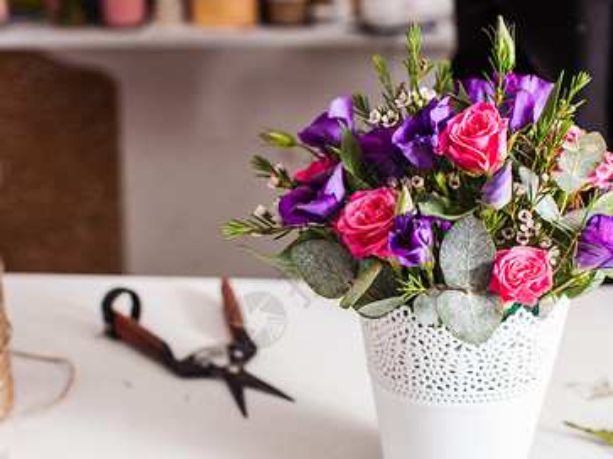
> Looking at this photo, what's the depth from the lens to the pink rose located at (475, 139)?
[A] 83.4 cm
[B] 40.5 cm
A
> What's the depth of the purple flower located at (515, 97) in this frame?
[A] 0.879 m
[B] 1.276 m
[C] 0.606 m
A
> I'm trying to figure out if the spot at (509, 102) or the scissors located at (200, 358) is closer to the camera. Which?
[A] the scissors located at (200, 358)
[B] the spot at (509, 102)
B
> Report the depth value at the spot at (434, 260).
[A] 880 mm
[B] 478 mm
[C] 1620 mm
A
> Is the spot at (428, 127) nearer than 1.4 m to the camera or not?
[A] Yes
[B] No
A
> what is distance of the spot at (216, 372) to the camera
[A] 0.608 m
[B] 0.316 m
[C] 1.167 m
C
